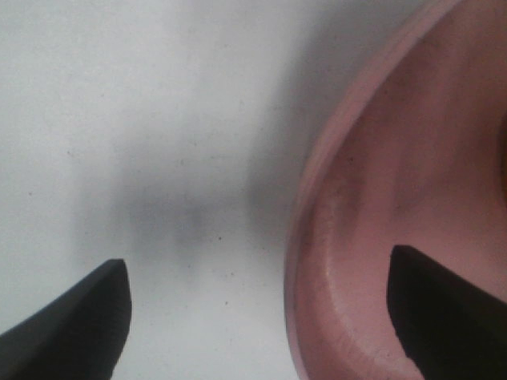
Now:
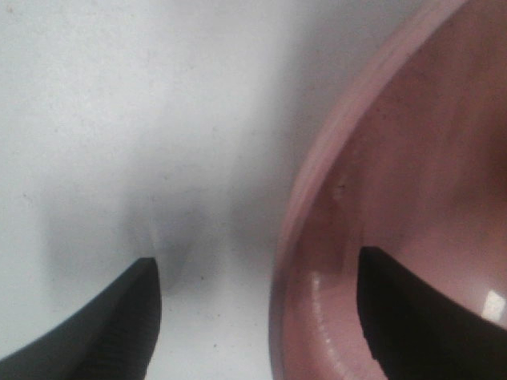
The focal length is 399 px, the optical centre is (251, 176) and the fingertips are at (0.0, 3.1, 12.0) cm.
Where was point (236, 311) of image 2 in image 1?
[248, 271]
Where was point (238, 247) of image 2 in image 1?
[253, 212]
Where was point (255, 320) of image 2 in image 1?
[265, 280]
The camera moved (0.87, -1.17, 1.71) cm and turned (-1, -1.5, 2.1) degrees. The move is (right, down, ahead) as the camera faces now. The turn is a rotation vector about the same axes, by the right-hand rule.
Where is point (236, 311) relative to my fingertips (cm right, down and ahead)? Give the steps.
Match in image 1: (248, 271)
Lens distortion: small
Without the rotation = (248, 271) rotated by (1, 1.5, -2.1) degrees = (262, 264)
Disparity in y = 264 - 311 = -47 px
Pixels from centre = 264 - 176 = 88 px
Depth = (focal length · move down - pixels from centre · move ahead) / disparity = (399 · (-1.17) - 88 · 1.71) / (-47) = (-466.83 - 150.48) / (-47) = -617.31 / (-47) = 13.1 cm
Right of the camera = (x - centre x) · depth / focal length = (236 - 251) · 13.1 / 399 = -0.5 cm
Down from the camera = (y - centre y) · depth / focal length = (311 - 176) · 13.1 / 399 = 4.4 cm
Offset = (right, down, depth) - fingertips = (-0.5, 4.4, 13.1) - (0.0, 3.1, 12.0) = (-0.5, 1.3, 1.1) cm
Would closing now pinch that exact spot? maybe
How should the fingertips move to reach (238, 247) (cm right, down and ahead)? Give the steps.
Match in image 1: (253, 212)
Lens distortion: small
Without the rotation = (253, 212) rotated by (1, 1.5, -2.1) degrees = (265, 205)
Disparity in y = 205 - 247 = -42 px
Pixels from centre = 205 - 176 = 29 px
Depth = (focal length · move down - pixels from centre · move ahead) / disparity = (399 · (-1.17) - 29 · 1.71) / (-42) = (-466.83 - 49.59) / (-42) = -516.42 / (-42) = 12.3 cm
Right of the camera = (x - centre x) · depth / focal length = (238 - 251) · 12.3 / 399 = -0.4 cm
Down from the camera = (y - centre y) · depth / focal length = (247 - 176) · 12.3 / 399 = 2.2 cm
Offset = (right, down, depth) - fingertips = (-0.4, 2.2, 12.3) - (0.0, 3.1, 12.0) = (-0.4, -0.9, 0.3) cm
Would closing now pinch that exact spot? maybe
